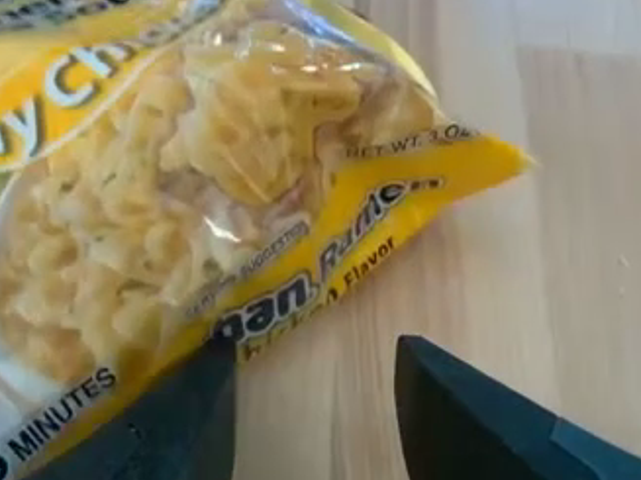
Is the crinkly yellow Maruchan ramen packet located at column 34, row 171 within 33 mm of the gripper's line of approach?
no

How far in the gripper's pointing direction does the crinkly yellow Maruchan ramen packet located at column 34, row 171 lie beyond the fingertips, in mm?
8

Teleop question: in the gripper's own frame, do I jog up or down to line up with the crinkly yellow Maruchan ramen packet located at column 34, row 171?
up

